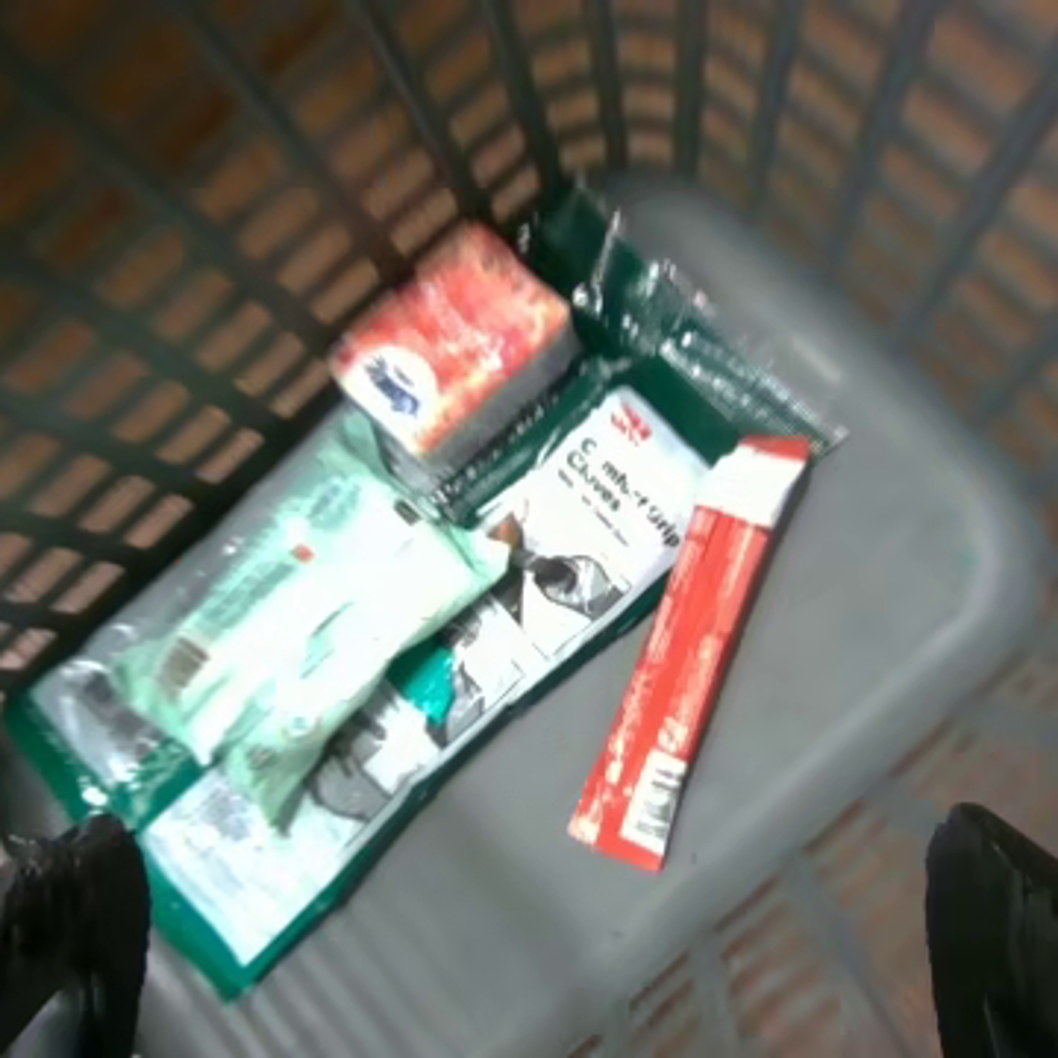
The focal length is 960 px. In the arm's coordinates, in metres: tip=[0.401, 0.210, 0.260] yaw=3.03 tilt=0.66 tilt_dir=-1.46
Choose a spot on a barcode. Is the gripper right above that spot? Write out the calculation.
Barcode: at (659, 780)
Spot straight below the gripper: (677, 757)
Offset right in the image ≈ -0.006 m
Offset up in the image ≈ -0.008 m
Image right, in the arm's axes = (cos(yaw), sin(yaw)) = (cos(3.03), sin(3.03)) = (-0.994, 0.111)
Image up, in the arm's axes = (-sin(yaw), cos(yaw)) = (-0.111, -0.994)
Move = offset right × image right + offset up × image up = -0.006 × (-0.994, 0.111) + (-0.008) × (-0.111, -0.994) = (0.007, 0.007) m
Target = tip + move = (0.401, 0.210) + (0.007, 0.007) = (0.408, 0.217) m
Distance to move = √(0.007² + 0.007²) = 0.010 m
Lined up (within 0.02 m)? 0.010 < 0.02, so yes
